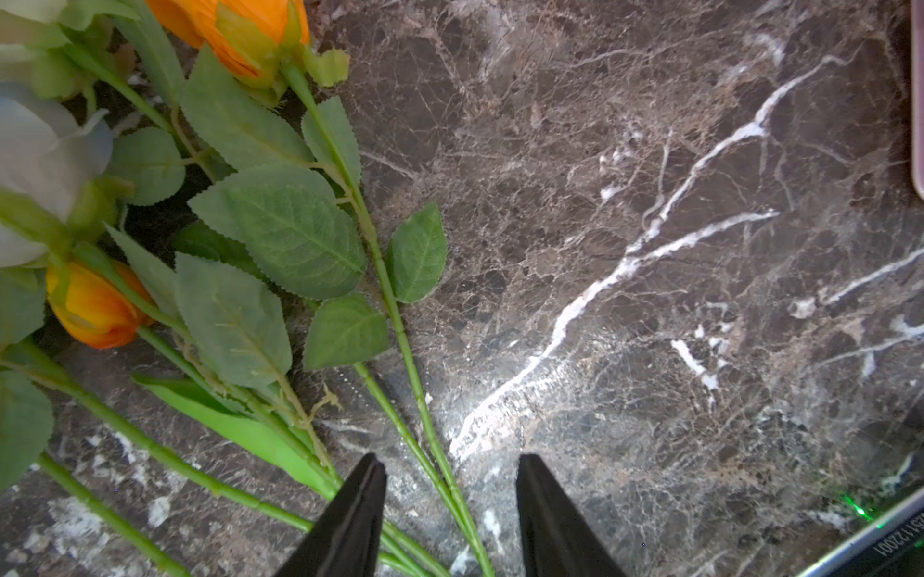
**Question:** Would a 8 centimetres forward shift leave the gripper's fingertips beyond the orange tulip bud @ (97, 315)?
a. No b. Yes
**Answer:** b

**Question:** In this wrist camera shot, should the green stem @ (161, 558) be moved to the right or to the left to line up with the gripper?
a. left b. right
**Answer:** b

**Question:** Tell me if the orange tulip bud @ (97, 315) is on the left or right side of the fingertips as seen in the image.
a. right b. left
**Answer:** b

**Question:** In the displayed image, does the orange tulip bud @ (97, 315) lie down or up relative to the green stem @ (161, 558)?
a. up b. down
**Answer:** a

